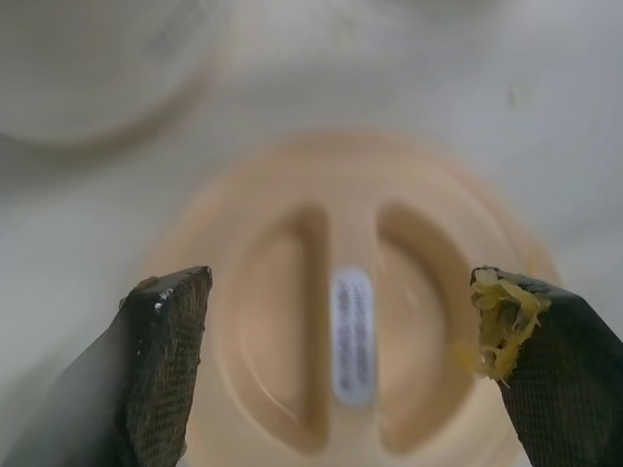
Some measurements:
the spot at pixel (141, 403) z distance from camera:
0.060 m
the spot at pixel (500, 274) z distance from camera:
0.096 m
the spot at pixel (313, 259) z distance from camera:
0.150 m
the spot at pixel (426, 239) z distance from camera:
0.151 m
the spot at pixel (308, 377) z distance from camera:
0.138 m
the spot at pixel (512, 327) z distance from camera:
0.086 m
